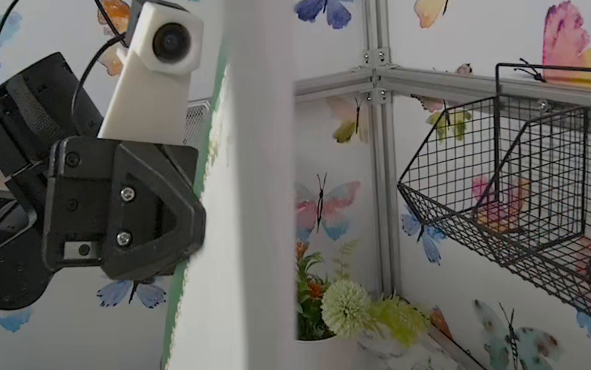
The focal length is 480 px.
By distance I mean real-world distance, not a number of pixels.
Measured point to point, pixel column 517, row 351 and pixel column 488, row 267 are 10.1 cm apart.
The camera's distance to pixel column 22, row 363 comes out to 73.2 cm.
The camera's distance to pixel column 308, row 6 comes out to 75.5 cm.
